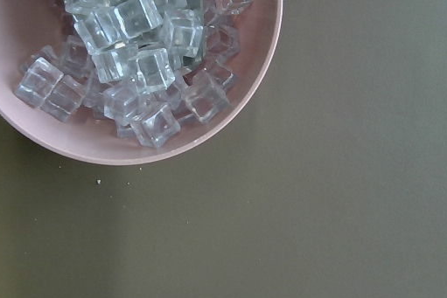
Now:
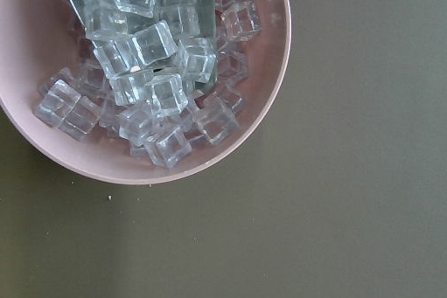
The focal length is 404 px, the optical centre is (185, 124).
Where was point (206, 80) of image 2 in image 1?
[194, 55]
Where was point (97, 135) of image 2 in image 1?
[83, 116]
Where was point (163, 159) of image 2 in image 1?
[150, 139]
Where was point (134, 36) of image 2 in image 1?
[116, 7]
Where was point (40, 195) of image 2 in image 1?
[27, 180]
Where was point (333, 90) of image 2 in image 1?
[329, 66]
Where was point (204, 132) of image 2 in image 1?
[193, 110]
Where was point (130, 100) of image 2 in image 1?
[114, 77]
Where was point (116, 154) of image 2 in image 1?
[102, 135]
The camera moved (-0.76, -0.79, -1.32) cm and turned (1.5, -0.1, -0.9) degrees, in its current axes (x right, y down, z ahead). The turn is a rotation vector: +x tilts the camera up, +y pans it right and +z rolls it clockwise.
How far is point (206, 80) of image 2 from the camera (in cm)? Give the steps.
In image 1: (194, 55)
Lens distortion: small
Corrected for the turn = (194, 55) rotated by (-1.5, 0.1, 0.9) degrees = (196, 66)
Parallax in y = 66 - 80 = -14 px
Pixels from centre = 66 - 124 = -58 px
Depth = (focal length · move down - pixels from centre · move ahead) / parallax = (404 · (-0.79) - (-58) · (-1.32)) / (-14) = (-319.16 - 76.56) / (-14) = -395.72 / (-14) = 28.3 cm
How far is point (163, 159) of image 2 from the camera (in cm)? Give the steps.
In image 1: (150, 139)
Lens distortion: small
Corrected for the turn = (150, 139) rotated by (-1.5, 0.1, 0.9) degrees = (150, 149)
Parallax in x = 150 - 163 = -13 px
Pixels from centre = 150 - 185 = -35 px
Depth = (focal length · move right - pixels from centre · move ahead) / parallax = (404 · (-0.76) - (-35) · (-1.32)) / (-13) = (-307.04 - 46.2) / (-13) = -353.24 / (-13) = 27.2 cm
